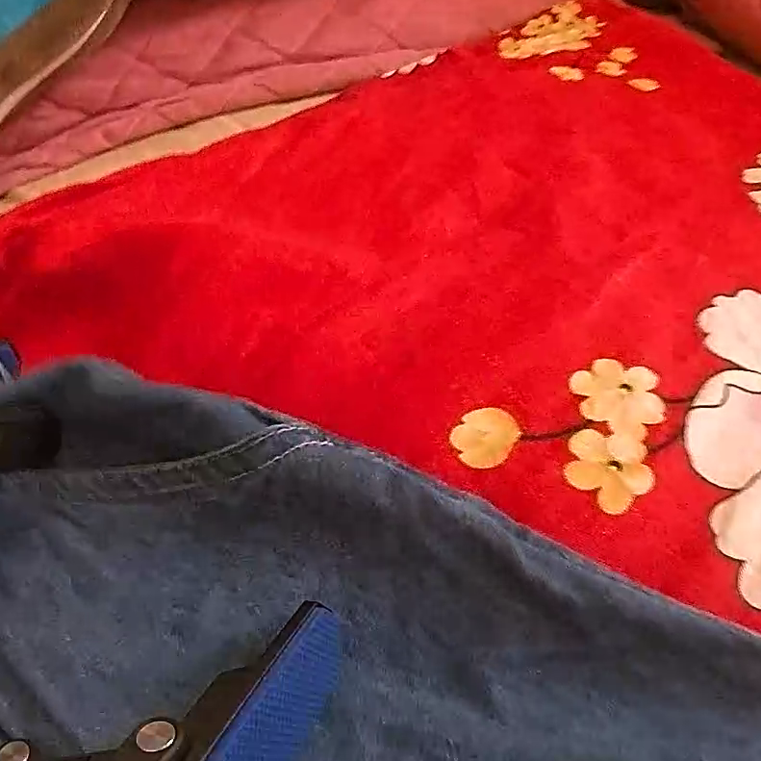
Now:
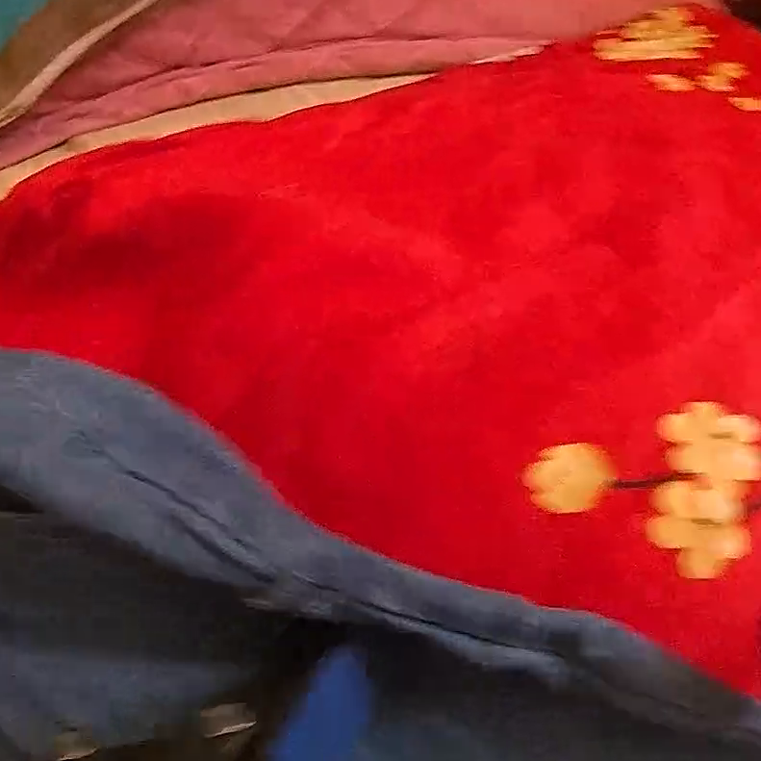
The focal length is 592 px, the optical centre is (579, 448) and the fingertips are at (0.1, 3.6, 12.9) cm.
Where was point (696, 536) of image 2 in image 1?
[607, 477]
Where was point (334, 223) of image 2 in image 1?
[258, 239]
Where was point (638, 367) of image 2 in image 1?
[546, 335]
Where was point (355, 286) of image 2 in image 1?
[280, 293]
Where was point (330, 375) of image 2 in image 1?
[264, 374]
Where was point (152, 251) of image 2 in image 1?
[95, 286]
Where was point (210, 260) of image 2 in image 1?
[147, 287]
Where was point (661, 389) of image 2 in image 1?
[569, 351]
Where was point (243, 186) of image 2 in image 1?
[173, 215]
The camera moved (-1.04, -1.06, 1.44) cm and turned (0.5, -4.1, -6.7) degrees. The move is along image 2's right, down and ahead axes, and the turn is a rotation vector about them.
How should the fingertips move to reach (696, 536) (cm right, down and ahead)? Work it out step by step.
Match in image 1: (607, 477)
Lens distortion: small
With the camera's turn undone = (607, 477) rotated by (-0.5, 4.1, 6.7) degrees = (646, 488)
Parallax in x = 646 − 696 = -50 px
Pixels from centre = 646 − 579 = 67 px
Depth = (focal length × move right − pixels from centre × move ahead) ÷ parallax = (592 × (-1.04) − 67 × 1.44) ÷ (-50) = (-615.68 − 96.48) ÷ (-50) = -712.16 ÷ (-50) = 14.2 cm
Right of the camera = (x − centre x) × depth ÷ focal length = (696 − 579) × 14.2 ÷ 592 = 2.8 cm
Down from the camera = (y − centre y) × depth ÷ focal length = (536 − 448) × 14.2 ÷ 592 = 2.1 cm
From the fingertips = (right, down, depth) − fingertips = (2.8, 2.1, 14.2) − (0.1, 3.6, 12.9) = (2.7, -1.5, 1.3) cm
Is that point where the fingertips would close? no
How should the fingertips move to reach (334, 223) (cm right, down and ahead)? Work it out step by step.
Match in image 1: (258, 239)
Lens distortion: too large to triangulate
Depth by eye ≈ 15.6 cm
Right of the camera ≈ -7.3 cm
Down from the camera ≈ -6.7 cm
From the fingertips = (right, down, depth) − fingertips = (-7.3, -6.7, 15.6) − (0.1, 3.6, 12.9) = (-7.4, -10.3, 2.7) cm
Is that point where the fingertips would close? no
